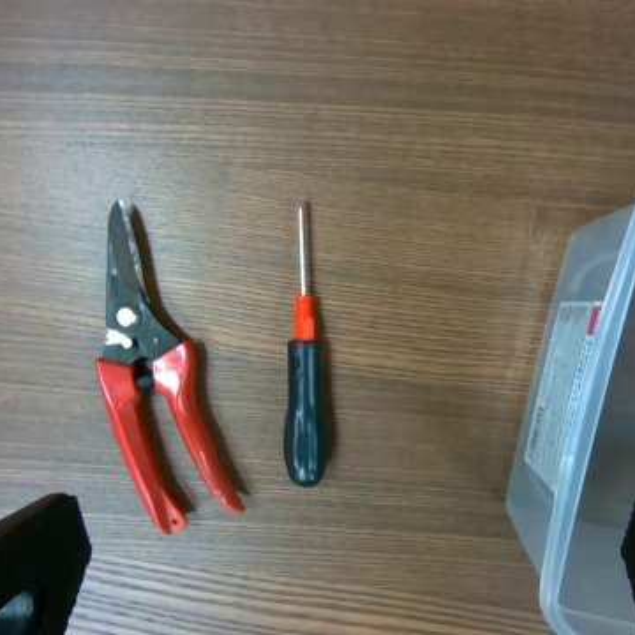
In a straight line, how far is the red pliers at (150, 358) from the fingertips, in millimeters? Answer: 226 millimeters
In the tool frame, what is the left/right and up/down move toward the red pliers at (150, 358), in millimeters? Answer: left by 108 millimeters, then down by 75 millimeters
